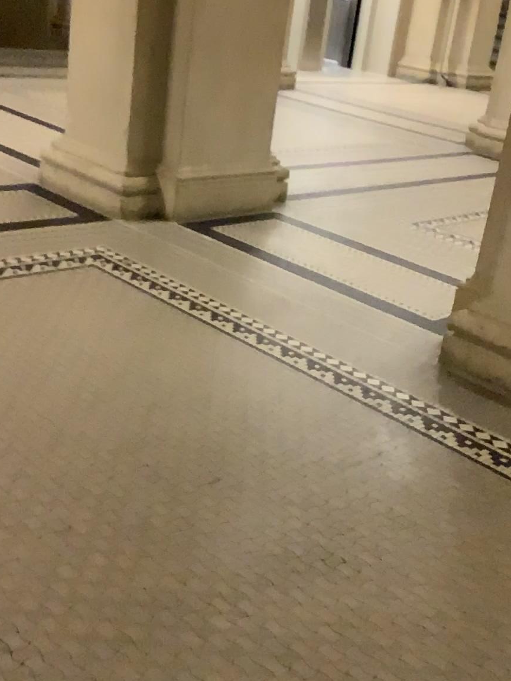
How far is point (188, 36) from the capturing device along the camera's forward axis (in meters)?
4.52

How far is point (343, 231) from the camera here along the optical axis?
15.3 feet

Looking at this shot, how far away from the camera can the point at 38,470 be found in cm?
238

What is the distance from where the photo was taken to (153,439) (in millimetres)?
2592

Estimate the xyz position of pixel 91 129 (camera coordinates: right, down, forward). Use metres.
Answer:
(-0.84, -1.08, 4.83)

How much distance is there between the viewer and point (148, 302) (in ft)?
11.7

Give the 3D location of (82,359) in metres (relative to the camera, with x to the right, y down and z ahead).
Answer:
(-0.55, 0.06, 3.01)

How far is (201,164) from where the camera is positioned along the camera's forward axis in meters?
4.75

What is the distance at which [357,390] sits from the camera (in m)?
3.05

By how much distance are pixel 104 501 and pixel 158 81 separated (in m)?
2.82

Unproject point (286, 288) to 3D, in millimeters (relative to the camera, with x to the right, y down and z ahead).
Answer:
(126, -211, 3863)

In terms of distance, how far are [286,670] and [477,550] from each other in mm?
667

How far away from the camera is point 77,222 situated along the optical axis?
4432 mm

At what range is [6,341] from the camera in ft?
10.1

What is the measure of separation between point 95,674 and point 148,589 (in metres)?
0.27
